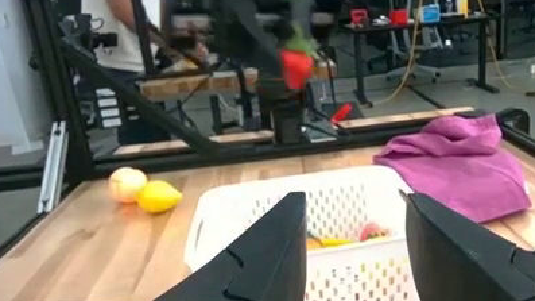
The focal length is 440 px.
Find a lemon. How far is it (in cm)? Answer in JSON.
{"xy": [158, 197], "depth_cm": 58.9}
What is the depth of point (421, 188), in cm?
58.3
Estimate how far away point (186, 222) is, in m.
0.568
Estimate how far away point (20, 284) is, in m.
0.461
